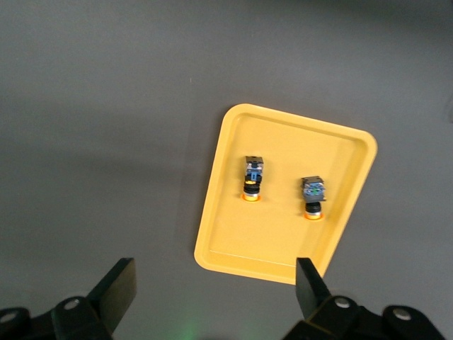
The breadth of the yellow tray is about 10.4 in.
